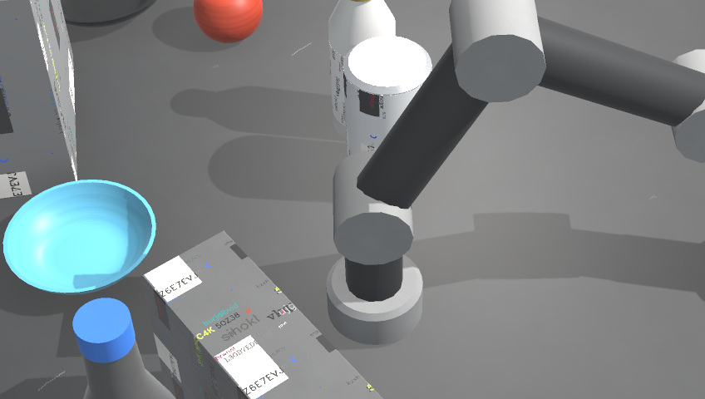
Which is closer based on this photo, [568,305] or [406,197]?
[406,197]

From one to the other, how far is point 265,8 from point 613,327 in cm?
46.4

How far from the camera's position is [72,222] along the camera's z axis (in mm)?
1058

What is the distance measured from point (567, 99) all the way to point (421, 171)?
1.063 feet

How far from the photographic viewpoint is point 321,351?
0.79m

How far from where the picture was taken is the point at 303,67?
1.19 m

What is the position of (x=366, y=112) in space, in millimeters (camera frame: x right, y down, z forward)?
(10, -64, 1001)

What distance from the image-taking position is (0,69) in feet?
3.25

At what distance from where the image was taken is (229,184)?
1.09 meters

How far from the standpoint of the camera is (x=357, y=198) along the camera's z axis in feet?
2.91

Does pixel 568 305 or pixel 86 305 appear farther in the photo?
pixel 568 305

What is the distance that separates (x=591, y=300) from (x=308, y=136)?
280 millimetres

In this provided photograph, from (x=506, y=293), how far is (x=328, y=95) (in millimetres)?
262

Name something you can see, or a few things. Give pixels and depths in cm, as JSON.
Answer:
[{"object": "bowl", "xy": [79, 236], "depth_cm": 104.9}]

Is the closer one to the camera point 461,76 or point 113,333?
point 113,333

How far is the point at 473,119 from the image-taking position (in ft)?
2.74

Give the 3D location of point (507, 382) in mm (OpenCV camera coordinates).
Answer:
(109, 129, 947)

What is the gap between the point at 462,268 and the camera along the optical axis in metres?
1.02
